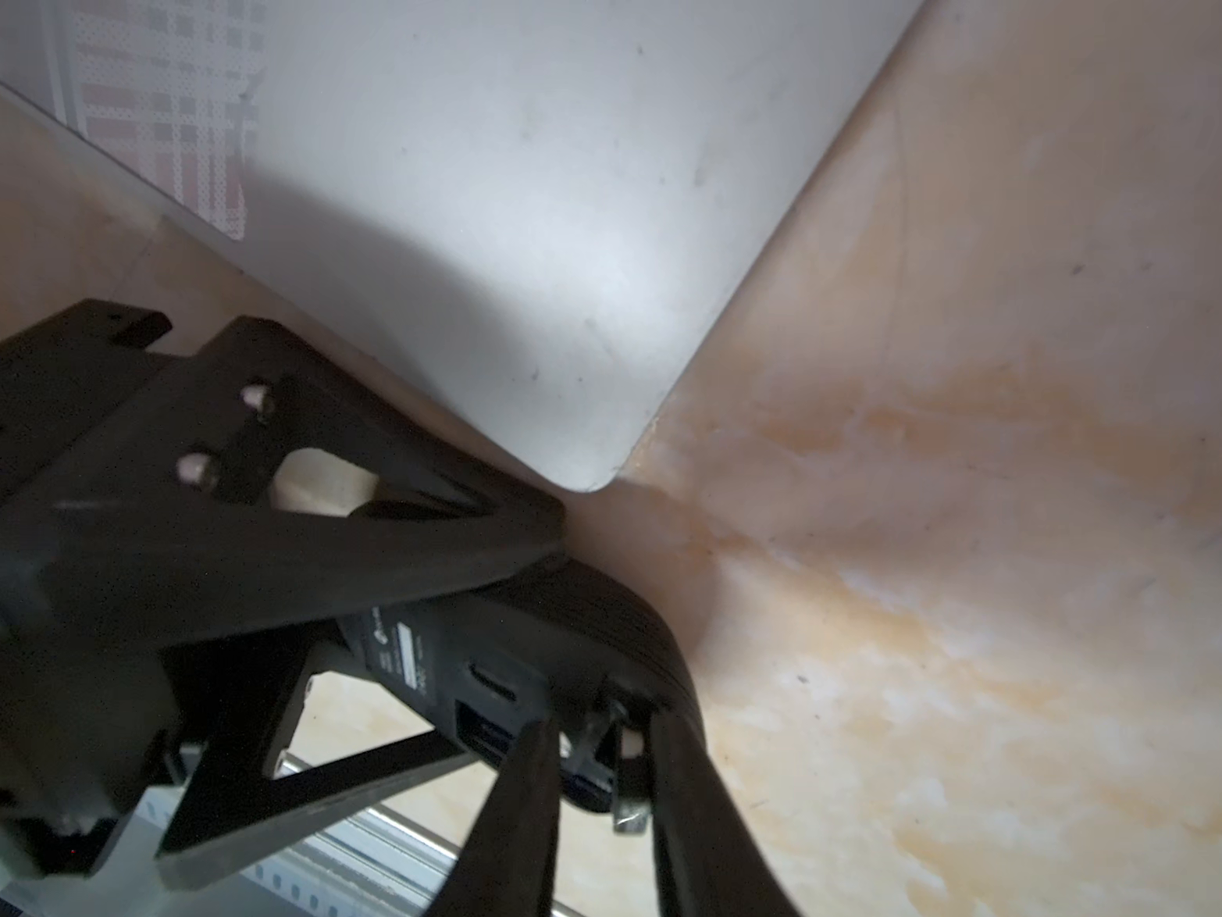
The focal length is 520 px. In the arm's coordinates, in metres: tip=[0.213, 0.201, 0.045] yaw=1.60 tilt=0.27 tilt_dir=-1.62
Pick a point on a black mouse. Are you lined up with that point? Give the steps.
Black mouse: pixel (462, 666)
Going straight down, the gripper lands at: (611, 729)
Offset right in the picture ≈ -0.034 m
Offset up in the picture ≈ 0.002 m
Picture right, in the arm's axes = (cos(yaw), sin(yaw)) = (cos(1.60), sin(1.60)) = (-0.029, 1.000)
Picture up, in the arm's axes = (-sin(yaw), cos(yaw)) = (-1.000, -0.029)
Move = offset right × picture right + offset up × picture up = -0.034 × (-0.029, 1.000) + 0.002 × (-1.000, -0.029) = (-0.001, -0.034) m
New position = tip + move = (0.213, 0.201) + (-0.001, -0.034) = (0.212, 0.167) m
Length of the move = √((-0.001)² + (-0.034)²) = 0.034 m
Lined up (within 0.02 m)? 0.034 ≥ 0.02, so no
